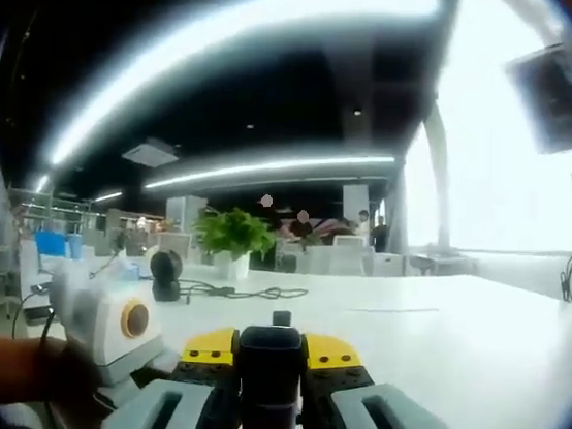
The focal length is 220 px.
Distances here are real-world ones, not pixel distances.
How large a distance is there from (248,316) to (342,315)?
22.6 cm

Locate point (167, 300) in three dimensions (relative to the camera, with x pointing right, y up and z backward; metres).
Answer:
(-0.317, -0.227, -0.493)

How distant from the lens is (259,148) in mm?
3782

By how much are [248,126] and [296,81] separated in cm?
116.6

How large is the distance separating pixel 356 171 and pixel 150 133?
4.21 metres

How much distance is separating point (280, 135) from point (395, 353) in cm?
351.5

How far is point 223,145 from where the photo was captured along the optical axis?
358.6 centimetres

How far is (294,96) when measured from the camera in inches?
98.49

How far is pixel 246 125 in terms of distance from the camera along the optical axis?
309.2 cm

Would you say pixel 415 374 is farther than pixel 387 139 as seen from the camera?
No

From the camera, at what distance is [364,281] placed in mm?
984

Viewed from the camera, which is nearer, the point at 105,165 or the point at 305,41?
the point at 305,41

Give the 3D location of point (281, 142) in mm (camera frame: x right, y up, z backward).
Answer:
(-73, 1243, -3624)

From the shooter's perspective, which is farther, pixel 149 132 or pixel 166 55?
pixel 149 132

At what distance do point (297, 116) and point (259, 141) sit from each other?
2.919 feet

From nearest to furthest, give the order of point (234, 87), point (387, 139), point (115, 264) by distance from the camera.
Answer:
point (115, 264)
point (234, 87)
point (387, 139)

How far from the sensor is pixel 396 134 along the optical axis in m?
3.22

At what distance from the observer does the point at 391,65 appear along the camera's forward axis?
179.5 cm

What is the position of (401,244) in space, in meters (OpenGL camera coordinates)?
(2.372, -0.585, -4.036)

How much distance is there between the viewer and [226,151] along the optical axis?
3800 millimetres

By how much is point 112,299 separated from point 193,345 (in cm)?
6.4

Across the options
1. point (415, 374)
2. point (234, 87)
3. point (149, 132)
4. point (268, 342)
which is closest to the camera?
point (268, 342)

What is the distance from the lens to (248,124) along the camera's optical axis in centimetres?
307.6
